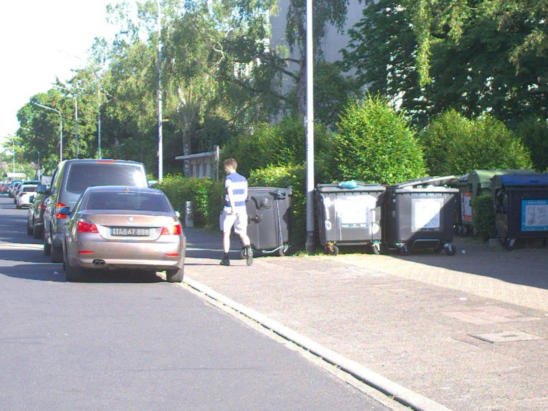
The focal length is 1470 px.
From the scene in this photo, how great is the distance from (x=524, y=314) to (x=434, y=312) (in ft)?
3.62

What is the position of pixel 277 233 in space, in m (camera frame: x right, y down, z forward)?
(0.06, 0.51, 27.59)

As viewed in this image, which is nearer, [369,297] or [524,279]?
[369,297]

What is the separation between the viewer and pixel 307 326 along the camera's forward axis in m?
16.0

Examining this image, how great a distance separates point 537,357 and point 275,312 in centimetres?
542

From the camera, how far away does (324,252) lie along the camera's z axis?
27654 millimetres

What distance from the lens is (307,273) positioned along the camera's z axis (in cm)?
2381

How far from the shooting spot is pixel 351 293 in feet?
64.7

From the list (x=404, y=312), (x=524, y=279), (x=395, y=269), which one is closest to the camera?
(x=404, y=312)

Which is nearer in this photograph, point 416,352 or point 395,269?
point 416,352

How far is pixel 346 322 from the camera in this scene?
53.5ft

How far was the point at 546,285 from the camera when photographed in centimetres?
2065

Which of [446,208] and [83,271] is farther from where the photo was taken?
[446,208]

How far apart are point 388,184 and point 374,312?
1074cm

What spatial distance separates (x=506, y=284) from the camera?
20525 millimetres

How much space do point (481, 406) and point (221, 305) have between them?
8.74 meters

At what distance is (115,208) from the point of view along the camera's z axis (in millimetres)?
22318

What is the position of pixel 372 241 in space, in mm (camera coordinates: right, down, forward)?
(1806, 658, 27007)

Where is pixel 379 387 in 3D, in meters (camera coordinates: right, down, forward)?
(0.82, 1.40, 11.39)

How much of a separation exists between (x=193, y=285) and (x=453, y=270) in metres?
4.22

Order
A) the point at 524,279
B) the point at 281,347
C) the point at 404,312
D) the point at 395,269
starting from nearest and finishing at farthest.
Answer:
the point at 281,347 → the point at 404,312 → the point at 524,279 → the point at 395,269

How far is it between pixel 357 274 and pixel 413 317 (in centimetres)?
646

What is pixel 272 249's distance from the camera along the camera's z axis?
1087 inches
